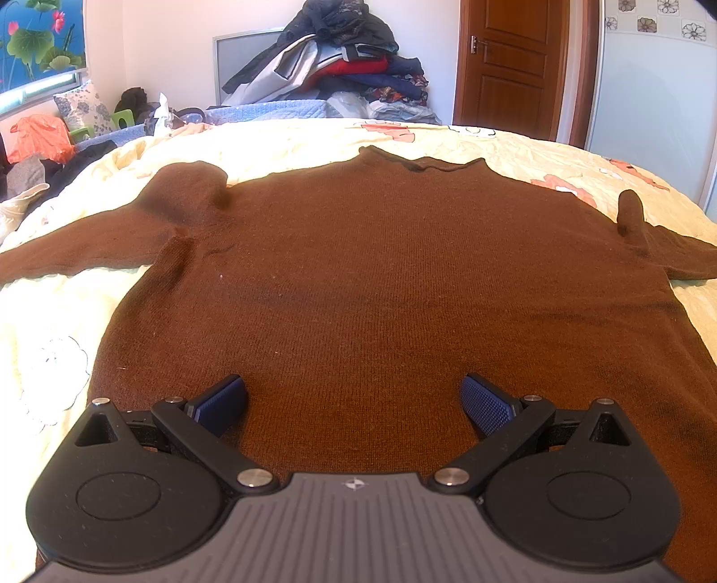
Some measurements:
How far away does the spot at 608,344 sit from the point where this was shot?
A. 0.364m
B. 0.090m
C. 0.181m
C.
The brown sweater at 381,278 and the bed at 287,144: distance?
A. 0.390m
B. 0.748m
A.
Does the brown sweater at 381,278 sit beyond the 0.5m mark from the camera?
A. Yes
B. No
B.
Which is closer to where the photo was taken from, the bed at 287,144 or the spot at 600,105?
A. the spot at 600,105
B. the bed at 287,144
B.
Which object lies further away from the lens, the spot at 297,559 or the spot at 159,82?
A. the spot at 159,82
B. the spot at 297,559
A.
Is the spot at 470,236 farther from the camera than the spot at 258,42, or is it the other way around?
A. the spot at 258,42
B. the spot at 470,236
A.
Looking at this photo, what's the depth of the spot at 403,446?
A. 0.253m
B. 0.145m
B.
